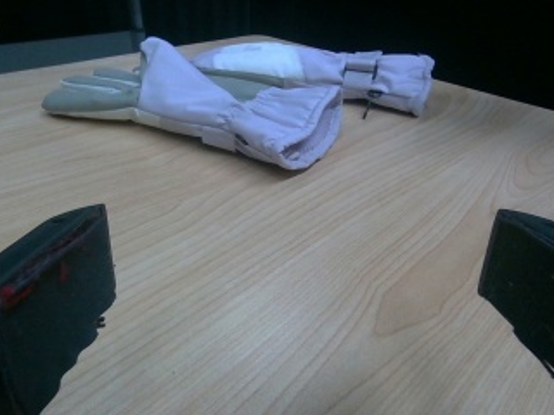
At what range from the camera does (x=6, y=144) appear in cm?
27.1

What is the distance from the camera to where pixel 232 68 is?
37.4 cm

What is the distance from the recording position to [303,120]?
261 mm

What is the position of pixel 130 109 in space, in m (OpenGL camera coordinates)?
(-0.115, 0.077, -0.291)

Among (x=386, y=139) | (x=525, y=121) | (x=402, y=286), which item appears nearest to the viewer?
(x=402, y=286)

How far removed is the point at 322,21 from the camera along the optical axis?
0.665m

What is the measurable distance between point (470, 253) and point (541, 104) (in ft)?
1.173

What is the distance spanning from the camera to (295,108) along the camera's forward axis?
27.5cm

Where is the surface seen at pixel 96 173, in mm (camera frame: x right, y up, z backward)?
(-121, 23, -246)

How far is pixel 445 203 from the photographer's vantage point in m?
0.242

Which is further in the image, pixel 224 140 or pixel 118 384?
pixel 224 140

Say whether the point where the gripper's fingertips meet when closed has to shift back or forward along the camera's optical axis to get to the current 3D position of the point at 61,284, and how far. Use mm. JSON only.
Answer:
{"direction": "back", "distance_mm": 47}

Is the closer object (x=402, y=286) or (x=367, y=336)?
(x=367, y=336)

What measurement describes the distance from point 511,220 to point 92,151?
0.883 feet

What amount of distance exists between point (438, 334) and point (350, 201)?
99 mm

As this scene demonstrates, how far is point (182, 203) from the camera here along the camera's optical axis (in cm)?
22.4

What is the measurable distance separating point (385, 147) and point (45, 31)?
33.77 inches

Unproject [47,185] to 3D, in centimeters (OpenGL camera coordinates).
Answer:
(-14.4, 1.4, -22.9)

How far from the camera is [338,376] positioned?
0.459 feet

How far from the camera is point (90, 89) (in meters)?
0.307

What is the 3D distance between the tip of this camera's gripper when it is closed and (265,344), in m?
0.059

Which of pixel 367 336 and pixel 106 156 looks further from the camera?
pixel 106 156

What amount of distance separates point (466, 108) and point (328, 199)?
239mm

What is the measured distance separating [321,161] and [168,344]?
0.578ft

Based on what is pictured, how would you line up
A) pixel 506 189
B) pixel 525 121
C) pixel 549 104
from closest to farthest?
pixel 506 189, pixel 525 121, pixel 549 104

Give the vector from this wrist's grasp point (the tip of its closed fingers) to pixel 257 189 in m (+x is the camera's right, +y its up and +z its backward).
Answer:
(-0.018, 0.019, -0.128)

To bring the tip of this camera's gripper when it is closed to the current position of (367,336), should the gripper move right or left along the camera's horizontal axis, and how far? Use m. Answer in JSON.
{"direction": "right", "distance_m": 0.032}
